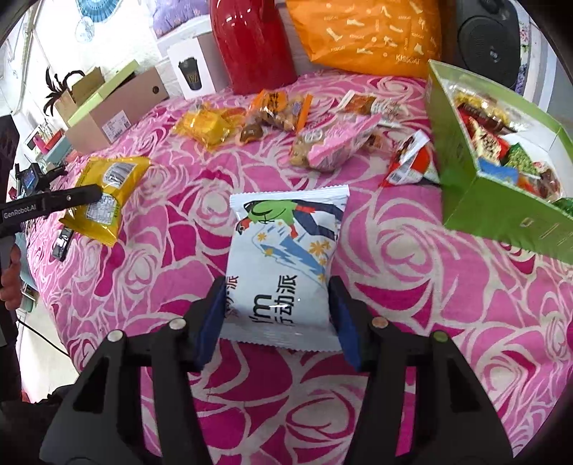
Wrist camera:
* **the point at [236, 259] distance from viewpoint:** 4.5 inches
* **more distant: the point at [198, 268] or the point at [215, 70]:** The point at [215, 70]
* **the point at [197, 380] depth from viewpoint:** 4.6 inches
